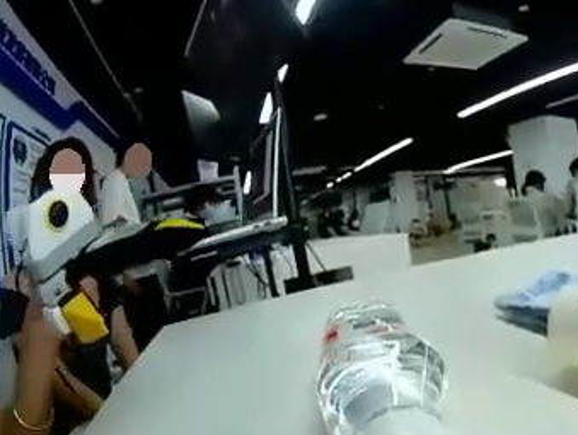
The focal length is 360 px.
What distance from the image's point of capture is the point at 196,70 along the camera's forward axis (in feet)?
3.80

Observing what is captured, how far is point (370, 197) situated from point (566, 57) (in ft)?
10.83

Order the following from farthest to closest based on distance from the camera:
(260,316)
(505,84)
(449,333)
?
(505,84)
(260,316)
(449,333)

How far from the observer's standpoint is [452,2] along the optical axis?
2.52m

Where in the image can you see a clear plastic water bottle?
(377,364)

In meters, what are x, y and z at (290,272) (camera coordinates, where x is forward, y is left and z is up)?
(1.871, -0.008, -0.279)

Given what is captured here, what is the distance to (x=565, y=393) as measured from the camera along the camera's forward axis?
0.14m

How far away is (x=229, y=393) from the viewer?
27.1 cm

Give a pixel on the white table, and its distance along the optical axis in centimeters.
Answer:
[198,423], 22.3 centimeters

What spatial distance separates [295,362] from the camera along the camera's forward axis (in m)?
0.32

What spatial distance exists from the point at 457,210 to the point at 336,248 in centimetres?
323.9

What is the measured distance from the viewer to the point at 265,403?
0.783ft

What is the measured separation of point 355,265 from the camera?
210.9 cm

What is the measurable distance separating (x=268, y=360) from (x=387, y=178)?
5.10 meters

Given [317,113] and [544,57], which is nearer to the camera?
[544,57]

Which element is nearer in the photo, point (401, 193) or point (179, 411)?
point (179, 411)

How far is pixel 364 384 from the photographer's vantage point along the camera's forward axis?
0.416 ft

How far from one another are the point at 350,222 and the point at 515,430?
201.34 inches

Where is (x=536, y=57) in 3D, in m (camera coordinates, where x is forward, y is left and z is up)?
(3.159, -2.549, 2.016)
